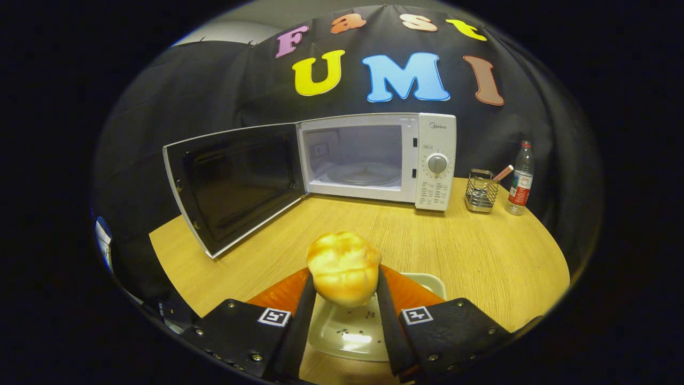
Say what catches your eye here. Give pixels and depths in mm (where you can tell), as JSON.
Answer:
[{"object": "pale plate", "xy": [349, 335]}, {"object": "wooden table", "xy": [454, 252], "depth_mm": 248}, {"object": "white microwave", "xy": [435, 160], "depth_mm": 319}, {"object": "small wire holder", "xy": [481, 190]}, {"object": "golden bread roll", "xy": [344, 267], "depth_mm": 119}, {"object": "plastic water bottle", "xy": [520, 178]}]

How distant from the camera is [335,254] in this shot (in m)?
0.13

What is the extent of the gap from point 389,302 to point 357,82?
33.24 inches

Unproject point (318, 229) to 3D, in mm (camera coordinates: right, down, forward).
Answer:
(-59, 72, 366)

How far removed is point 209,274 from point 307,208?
322 mm

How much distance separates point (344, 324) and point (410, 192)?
0.35 m

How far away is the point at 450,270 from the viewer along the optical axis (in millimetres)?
210

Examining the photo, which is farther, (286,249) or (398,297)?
(286,249)

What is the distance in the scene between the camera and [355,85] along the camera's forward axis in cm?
61.6

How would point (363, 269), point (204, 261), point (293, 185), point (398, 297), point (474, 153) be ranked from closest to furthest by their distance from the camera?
point (398, 297), point (363, 269), point (204, 261), point (293, 185), point (474, 153)

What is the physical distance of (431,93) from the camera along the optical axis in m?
0.51

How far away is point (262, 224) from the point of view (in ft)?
1.30

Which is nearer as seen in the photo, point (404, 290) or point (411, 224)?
point (404, 290)

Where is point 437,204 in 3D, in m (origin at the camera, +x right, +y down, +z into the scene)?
(0.211, 0.013, 0.367)

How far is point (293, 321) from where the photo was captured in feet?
0.21

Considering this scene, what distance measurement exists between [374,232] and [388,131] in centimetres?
25.8

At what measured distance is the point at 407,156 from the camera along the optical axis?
361mm

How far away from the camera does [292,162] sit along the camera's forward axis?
0.46m
